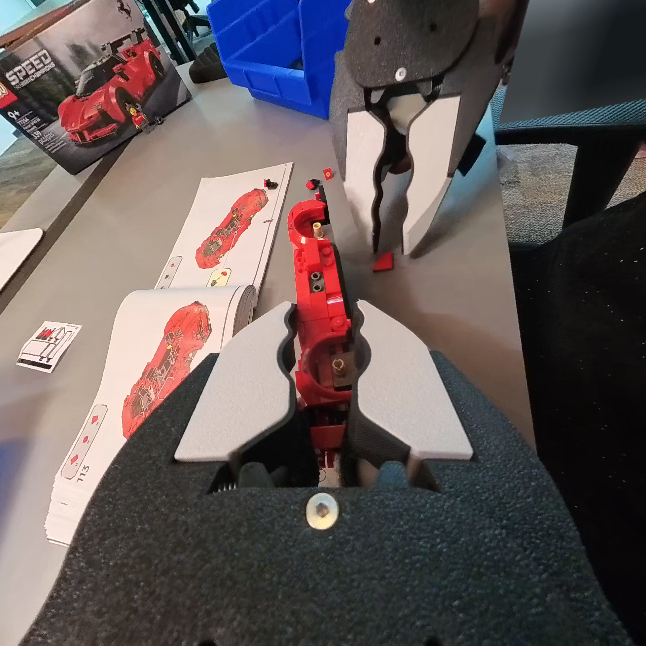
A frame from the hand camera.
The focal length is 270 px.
Camera-to-dark chair at (576,332) range? No need to be exact. Reply in plain English. -> It's roughly 17cm from the lens.
Can you tell how far the open instruction booklet at (223,244) is from the camera? No need to be exact. Reply in plain English. -> 28cm.
Tell me how much more distant the surface at (36,271) is than the small red tile at (384,262). No need to be exact. Reply in plain English. -> 16cm behind.
